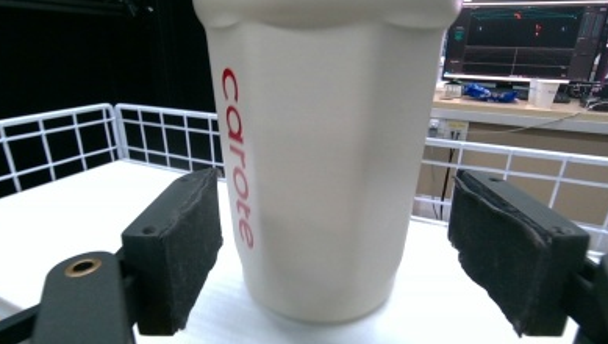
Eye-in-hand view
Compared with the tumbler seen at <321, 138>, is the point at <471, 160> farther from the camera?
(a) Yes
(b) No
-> (a) Yes
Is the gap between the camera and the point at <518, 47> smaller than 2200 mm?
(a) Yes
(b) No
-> (a) Yes
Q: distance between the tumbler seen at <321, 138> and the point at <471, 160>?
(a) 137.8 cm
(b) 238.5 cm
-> (a) 137.8 cm
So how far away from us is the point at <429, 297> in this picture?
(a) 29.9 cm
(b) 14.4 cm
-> (b) 14.4 cm
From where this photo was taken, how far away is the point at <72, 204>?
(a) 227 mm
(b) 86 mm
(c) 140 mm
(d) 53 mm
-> (a) 227 mm
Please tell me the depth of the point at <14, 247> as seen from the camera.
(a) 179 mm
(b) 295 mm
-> (a) 179 mm
